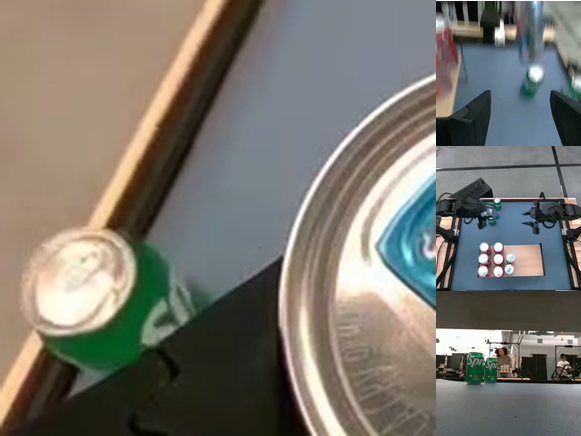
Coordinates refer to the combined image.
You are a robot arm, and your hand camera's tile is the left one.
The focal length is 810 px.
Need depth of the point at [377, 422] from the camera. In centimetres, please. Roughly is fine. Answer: 8 centimetres.
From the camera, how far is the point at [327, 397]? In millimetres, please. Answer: 86 millimetres.
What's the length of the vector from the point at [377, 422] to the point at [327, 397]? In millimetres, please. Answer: 6 millimetres.
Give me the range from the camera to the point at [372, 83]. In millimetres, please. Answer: 530 millimetres.
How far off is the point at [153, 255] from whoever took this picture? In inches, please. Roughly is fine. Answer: 17 inches.
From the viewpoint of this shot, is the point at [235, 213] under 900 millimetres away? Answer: Yep.
